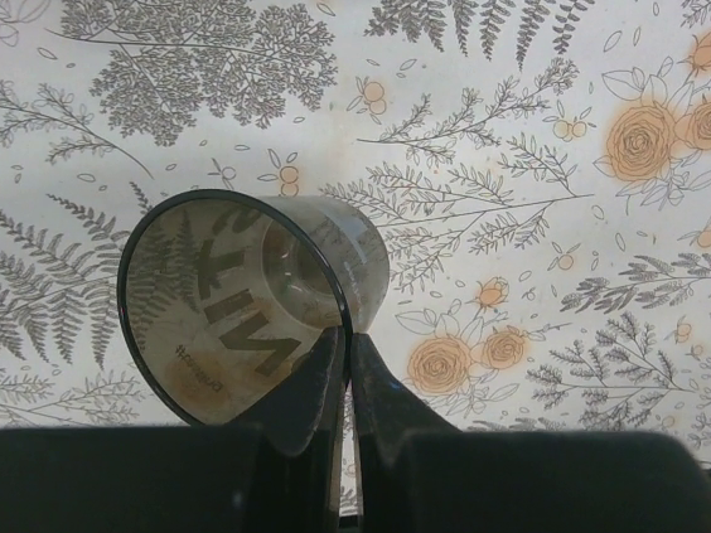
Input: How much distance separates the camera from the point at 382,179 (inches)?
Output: about 11 in
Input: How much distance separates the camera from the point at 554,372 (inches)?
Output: about 12 in
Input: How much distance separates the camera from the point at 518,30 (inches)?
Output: about 10 in
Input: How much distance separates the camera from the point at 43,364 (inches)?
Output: about 11 in
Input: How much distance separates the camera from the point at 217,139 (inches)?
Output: about 10 in
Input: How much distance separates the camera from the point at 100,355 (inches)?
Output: about 11 in
